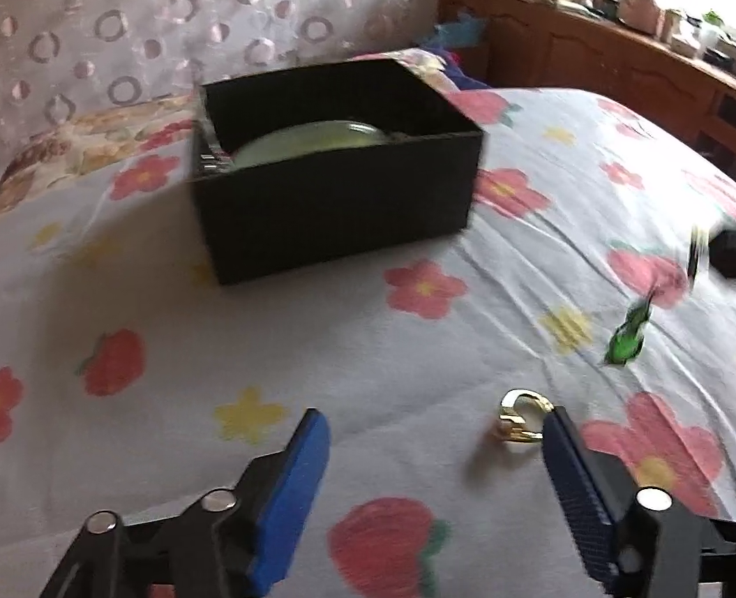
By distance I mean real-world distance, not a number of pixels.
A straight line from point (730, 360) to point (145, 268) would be 29.7 centimeters long.
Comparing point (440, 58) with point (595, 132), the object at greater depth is point (440, 58).
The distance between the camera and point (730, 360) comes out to 15.0 centimeters.
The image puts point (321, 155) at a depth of 15.9 centimeters.
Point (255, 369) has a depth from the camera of 16.0 centimeters.
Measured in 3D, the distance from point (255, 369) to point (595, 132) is 33.1 centimeters.
